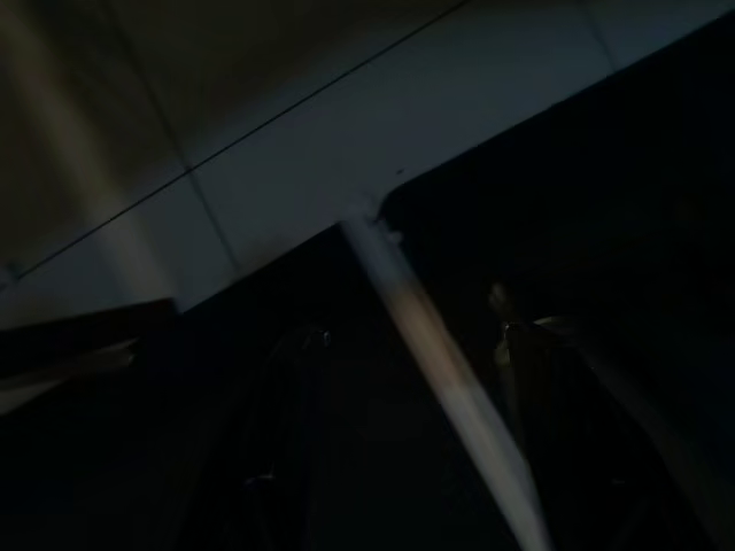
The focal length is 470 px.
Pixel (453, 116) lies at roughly 63 centimeters from the camera.
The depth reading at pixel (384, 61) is 64 centimeters.
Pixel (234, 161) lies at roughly 70 centimeters from the camera.
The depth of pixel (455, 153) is 63 centimeters.
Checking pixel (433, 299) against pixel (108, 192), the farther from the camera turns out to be pixel (108, 192).
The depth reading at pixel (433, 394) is 67 centimeters.
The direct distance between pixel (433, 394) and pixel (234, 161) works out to 45 centimeters.
